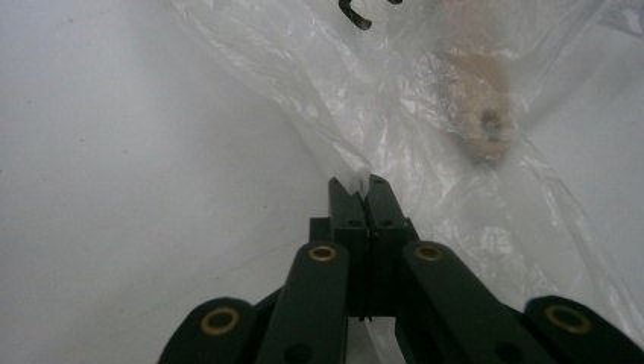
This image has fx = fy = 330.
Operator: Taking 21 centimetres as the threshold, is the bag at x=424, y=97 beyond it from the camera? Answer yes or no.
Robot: no
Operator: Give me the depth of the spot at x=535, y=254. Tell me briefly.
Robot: The camera sees the spot at x=535, y=254 at a depth of 9.1 centimetres.
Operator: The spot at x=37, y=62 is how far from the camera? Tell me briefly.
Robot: In camera coordinates, the spot at x=37, y=62 has a depth of 14.9 centimetres.
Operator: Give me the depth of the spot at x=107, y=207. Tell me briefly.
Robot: The spot at x=107, y=207 sits 11.5 centimetres from the camera.
